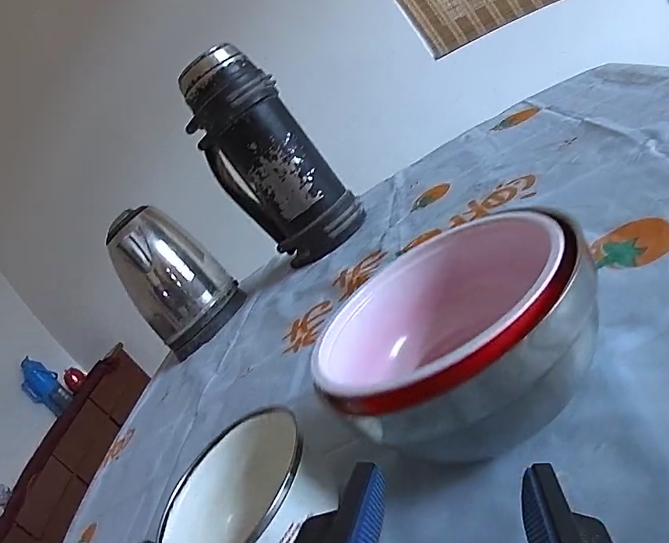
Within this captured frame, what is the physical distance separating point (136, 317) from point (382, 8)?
1.911m

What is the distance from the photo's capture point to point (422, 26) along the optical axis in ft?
5.550

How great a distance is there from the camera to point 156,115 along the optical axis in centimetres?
197.4

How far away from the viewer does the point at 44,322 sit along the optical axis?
2.603m

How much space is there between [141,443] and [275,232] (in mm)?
339

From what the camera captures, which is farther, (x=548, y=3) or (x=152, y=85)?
(x=152, y=85)

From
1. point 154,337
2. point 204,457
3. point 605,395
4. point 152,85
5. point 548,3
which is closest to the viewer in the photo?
point 605,395

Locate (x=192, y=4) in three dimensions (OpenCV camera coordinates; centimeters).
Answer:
(-65.8, -113.8, 175.0)

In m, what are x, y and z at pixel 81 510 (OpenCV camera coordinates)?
(-0.372, 0.299, 0.536)

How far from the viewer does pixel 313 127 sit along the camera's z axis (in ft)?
6.235

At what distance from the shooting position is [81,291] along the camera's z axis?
2.452 m

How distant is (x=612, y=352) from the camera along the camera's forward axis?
18.1cm

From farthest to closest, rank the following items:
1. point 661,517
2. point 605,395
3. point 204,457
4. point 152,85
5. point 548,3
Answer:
point 152,85 > point 548,3 > point 204,457 > point 605,395 > point 661,517

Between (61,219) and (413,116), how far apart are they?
1852 millimetres

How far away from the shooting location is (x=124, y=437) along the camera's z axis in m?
0.645

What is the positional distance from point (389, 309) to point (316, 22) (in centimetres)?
179.9

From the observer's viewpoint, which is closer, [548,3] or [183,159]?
[548,3]

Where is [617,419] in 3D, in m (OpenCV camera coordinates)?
(0.106, 0.055, 0.152)

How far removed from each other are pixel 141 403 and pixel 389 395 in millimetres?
699

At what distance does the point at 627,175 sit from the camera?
0.306 metres

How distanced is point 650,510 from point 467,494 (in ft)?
0.255

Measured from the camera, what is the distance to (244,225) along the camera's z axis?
212.9cm

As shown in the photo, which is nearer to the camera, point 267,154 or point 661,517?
point 661,517
